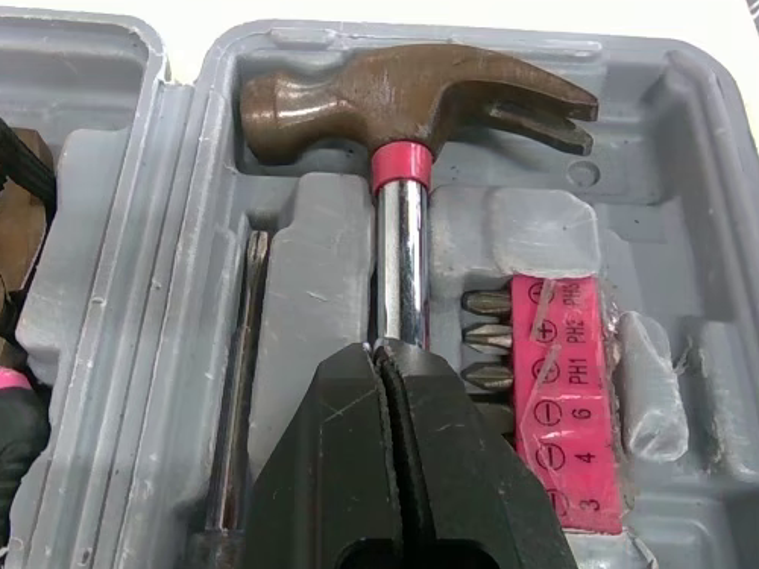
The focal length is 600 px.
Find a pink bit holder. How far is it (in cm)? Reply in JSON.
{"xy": [562, 407], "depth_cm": 10.3}
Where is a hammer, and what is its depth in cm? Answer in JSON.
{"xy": [416, 96], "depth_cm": 12.8}
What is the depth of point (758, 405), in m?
0.104
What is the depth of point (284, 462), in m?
0.070
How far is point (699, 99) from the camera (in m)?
0.132
